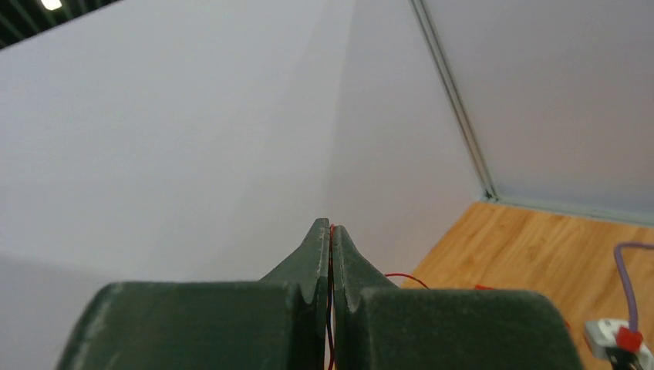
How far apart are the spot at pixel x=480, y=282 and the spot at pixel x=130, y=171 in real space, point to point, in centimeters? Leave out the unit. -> 84
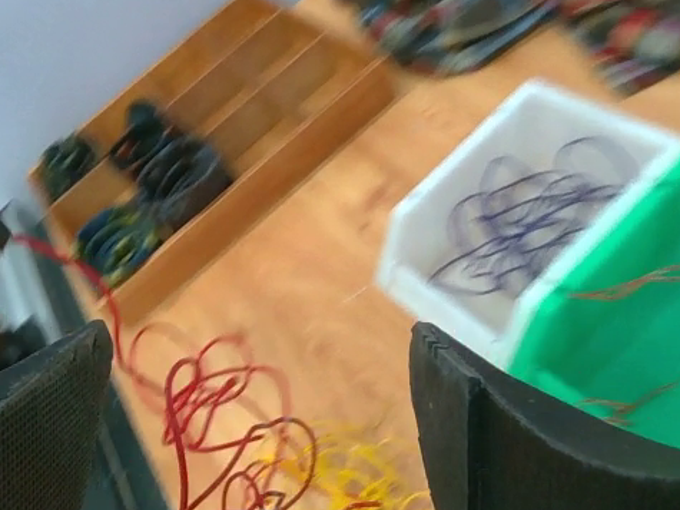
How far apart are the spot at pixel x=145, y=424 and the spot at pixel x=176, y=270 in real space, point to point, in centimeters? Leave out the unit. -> 14
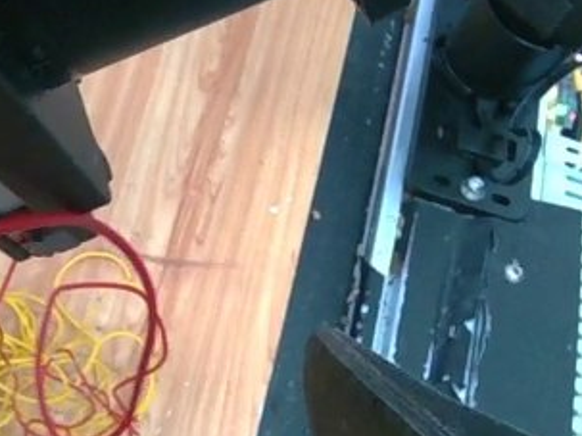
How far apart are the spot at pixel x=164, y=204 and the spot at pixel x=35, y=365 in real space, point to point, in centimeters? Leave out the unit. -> 12
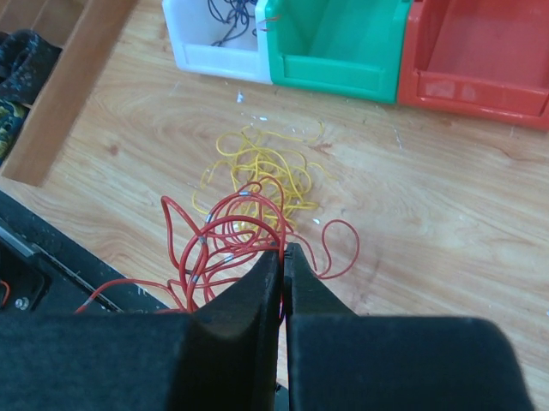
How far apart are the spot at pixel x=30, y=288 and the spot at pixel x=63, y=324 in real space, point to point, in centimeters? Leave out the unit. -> 49
